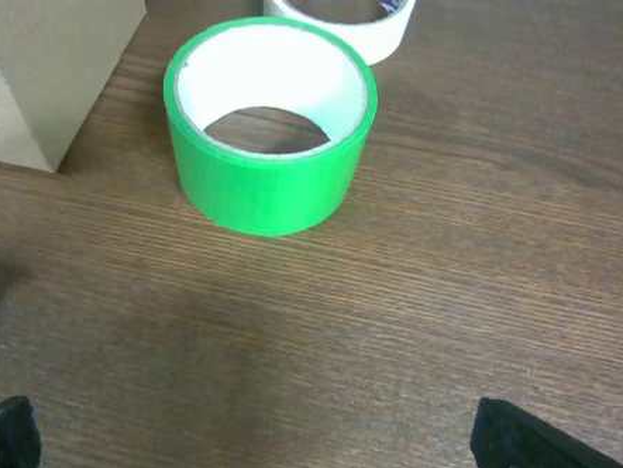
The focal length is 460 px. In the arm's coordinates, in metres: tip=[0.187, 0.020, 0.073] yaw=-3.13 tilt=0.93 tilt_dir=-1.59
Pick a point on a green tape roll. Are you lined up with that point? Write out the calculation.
Green tape roll: at (261, 62)
Where the gripper would land if lowered vertically: (247, 456)
Error right in the picture ~ 0.001 m
Error up in the picture ~ 0.175 m
Picture right, in the arm's axes = (cos(yaw), sin(yaw)) = (cos(-3.13), sin(-3.13)) = (-1.000, -0.012)
Picture up, in the arm's axes = (-sin(yaw), cos(yaw)) = (0.012, -1.000)
Move = error right * picture right + error up * picture up = 0.001 * (-1.000, -0.012) + 0.175 * (0.012, -1.000) = (0.001, -0.175) m
Goal = tip + move = (0.187, 0.020) + (0.001, -0.175) = (0.188, -0.155) m
Length of the move = sqrt(0.001**2 + (-0.175)**2) = 0.175 m
Lined up (within 0.02 m)? 0.175 >= 0.02, so no
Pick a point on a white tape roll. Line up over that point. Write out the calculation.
White tape roll: at (374, 37)
Where the gripper would land if lowered vertically: (247, 456)
Error right in the picture ~ 0.066 m
Error up in the picture ~ 0.216 m
Picture right, in the arm's axes = (cos(yaw), sin(yaw)) = (cos(-3.13), sin(-3.13)) = (-1.000, -0.012)
Picture up, in the arm's axes = (-sin(yaw), cos(yaw)) = (0.012, -1.000)
Move = error right * picture right + error up * picture up = 0.066 * (-1.000, -0.012) + 0.216 * (0.012, -1.000) = (-0.063, -0.217) m
Goal = tip + move = (0.187, 0.020) + (-0.063, -0.217) = (0.124, -0.197) m
Length of the move = sqrt((-0.063)**2 + (-0.217)**2) = 0.226 m
Lined up already (within 0.02 m)? 0.226 >= 0.02, so no
